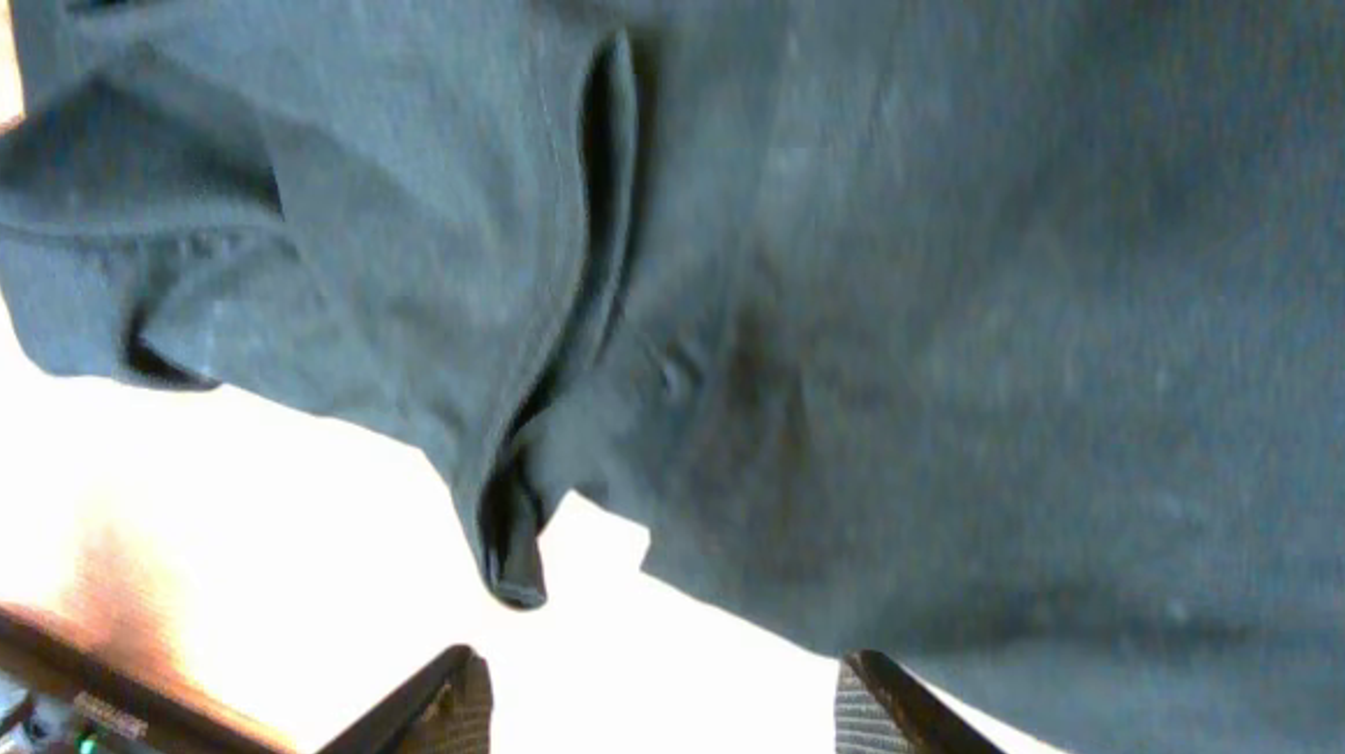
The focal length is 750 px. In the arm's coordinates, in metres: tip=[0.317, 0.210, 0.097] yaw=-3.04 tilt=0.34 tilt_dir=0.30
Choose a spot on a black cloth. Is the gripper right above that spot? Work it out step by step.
Black cloth: at (901, 285)
Going straight down, the gripper lands at: (780, 422)
Offset right in the image ≈ 0.019 m
Offset up in the image ≈ 0.030 m
Image right, in the arm's axes = (cos(yaw), sin(yaw)) = (cos(-3.04), sin(-3.04)) = (-0.995, -0.101)
Image up, in the arm's axes = (-sin(yaw), cos(yaw)) = (0.101, -0.995)
Move = offset right × image right + offset up × image up = 0.019 × (-0.995, -0.101) + 0.030 × (0.101, -0.995) = (-0.016, -0.032) m
Goal = tip + move = (0.317, 0.210) + (-0.016, -0.032) = (0.301, 0.178) m
Distance to move = √((-0.016)² + (-0.032)²) = 0.036 m
Lined up (within 0.02 m)? 0.036 ≥ 0.02, so no
